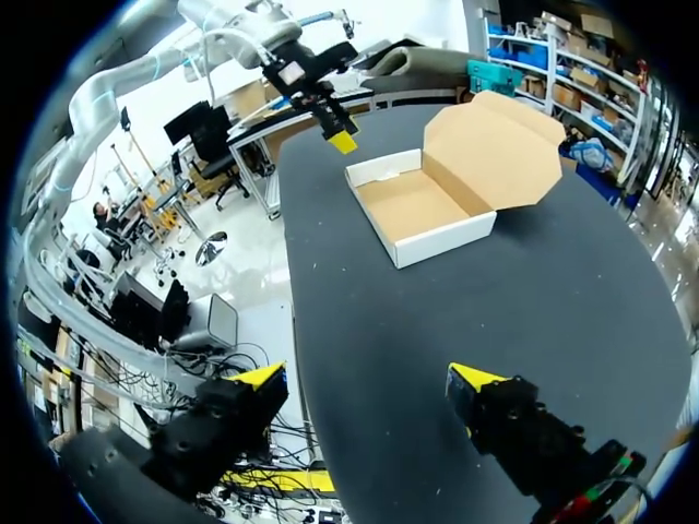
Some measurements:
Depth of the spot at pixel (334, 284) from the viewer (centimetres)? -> 27.5
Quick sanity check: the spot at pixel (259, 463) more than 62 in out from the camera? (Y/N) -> N
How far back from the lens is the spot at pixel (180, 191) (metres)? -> 1.126
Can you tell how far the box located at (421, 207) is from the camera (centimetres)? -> 32.4
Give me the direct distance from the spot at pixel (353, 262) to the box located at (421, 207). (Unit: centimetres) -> 13.5
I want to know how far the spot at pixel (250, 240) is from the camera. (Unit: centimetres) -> 160.8
